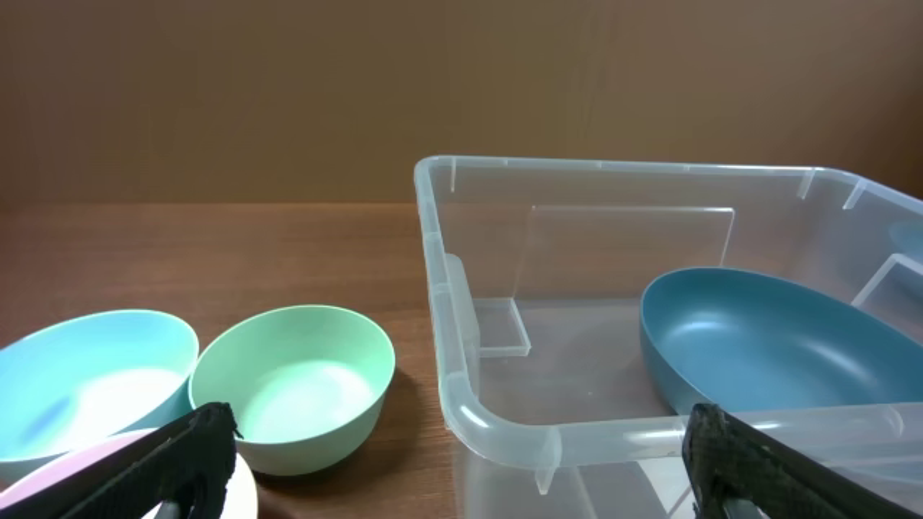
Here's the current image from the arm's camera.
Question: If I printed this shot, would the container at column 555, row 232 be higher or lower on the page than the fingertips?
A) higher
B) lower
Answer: A)

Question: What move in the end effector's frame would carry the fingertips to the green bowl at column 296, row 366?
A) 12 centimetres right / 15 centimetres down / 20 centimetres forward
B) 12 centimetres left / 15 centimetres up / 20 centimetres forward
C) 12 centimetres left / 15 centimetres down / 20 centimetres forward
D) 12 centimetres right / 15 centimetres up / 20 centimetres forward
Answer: C)

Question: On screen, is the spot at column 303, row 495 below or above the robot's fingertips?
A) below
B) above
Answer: A)

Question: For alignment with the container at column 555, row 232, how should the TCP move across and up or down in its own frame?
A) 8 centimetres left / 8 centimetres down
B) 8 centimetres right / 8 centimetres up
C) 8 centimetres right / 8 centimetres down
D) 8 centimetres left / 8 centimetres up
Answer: C)

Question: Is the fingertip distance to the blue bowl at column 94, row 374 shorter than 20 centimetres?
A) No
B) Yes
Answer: A)

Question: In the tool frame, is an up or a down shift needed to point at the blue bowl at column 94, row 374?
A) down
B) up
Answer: A)

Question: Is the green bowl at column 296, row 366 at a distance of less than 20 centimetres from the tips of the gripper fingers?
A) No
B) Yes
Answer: A)

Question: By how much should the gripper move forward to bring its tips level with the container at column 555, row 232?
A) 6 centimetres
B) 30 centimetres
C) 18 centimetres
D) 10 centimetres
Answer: B)

